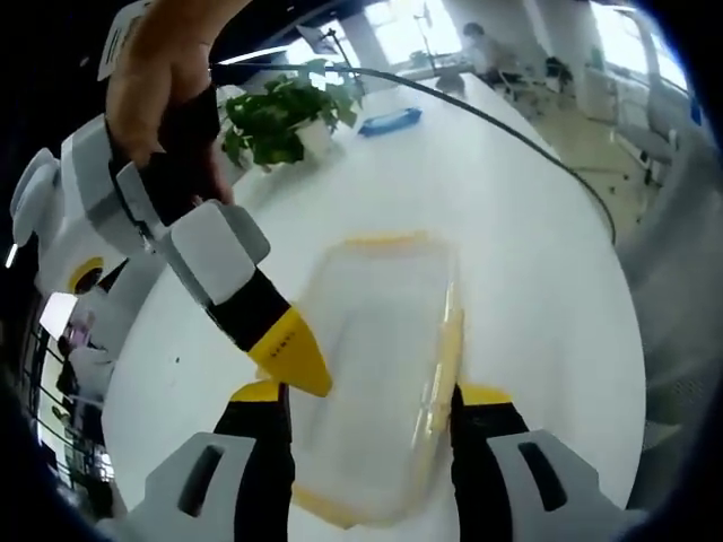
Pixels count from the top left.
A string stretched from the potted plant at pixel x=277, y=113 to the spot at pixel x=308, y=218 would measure 28.2 cm.
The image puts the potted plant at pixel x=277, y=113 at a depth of 42.0 cm.
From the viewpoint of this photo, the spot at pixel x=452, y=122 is 47.2 cm away.
